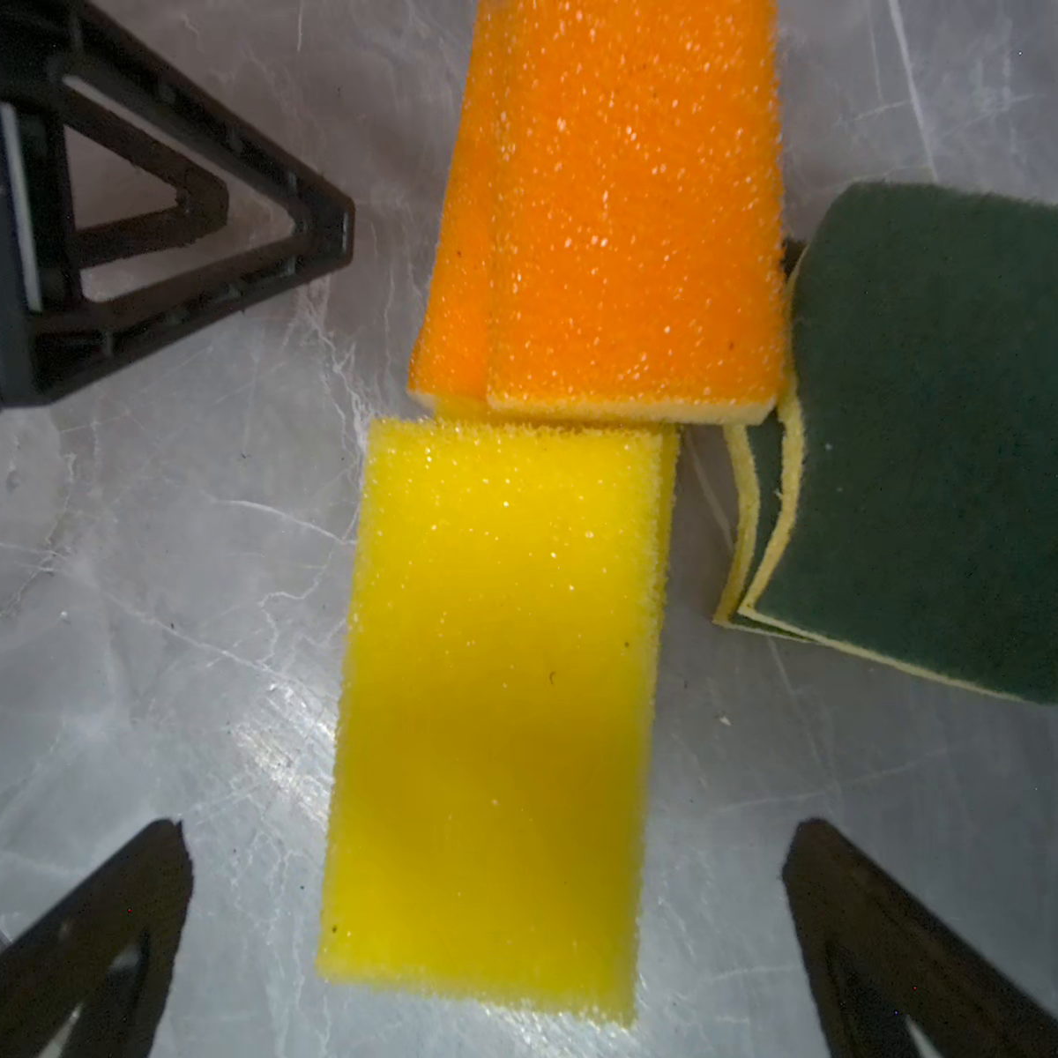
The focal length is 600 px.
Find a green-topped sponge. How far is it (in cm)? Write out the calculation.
Location: (929, 548)
Opposite edges: (894, 664), (963, 193)
Size in pixels = √((963 - 894)² + (664 - 193)²) = 476 px
Physical size ≈ 11.1 cm
Distance = focal length × physical size / size in pixels = 600 × 11.1 / 476 = 14.0 cm
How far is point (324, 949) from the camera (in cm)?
12.5
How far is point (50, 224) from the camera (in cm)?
10.1
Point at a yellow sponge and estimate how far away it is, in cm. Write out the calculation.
Location: (511, 548)
Opposite edges: (341, 701), (649, 725)
Size in pixels = √((649 - 341)² + (725 - 701)²) = 309 px
Physical size ≈ 6.7 cm
Distance = focal length × physical size / size in pixels = 600 × 6.7 / 309 = 13.0 cm
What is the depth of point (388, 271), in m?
0.217
